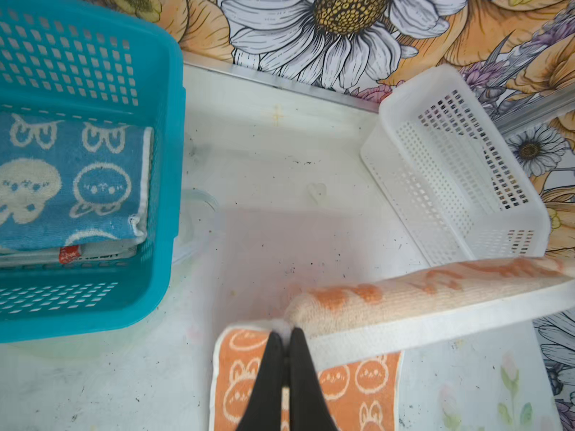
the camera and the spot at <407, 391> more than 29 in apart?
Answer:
no
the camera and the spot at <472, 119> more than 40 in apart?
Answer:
no
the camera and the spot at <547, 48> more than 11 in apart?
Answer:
yes
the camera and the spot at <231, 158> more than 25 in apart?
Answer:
no
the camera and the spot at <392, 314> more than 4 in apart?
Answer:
yes
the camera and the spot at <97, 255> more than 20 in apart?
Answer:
no
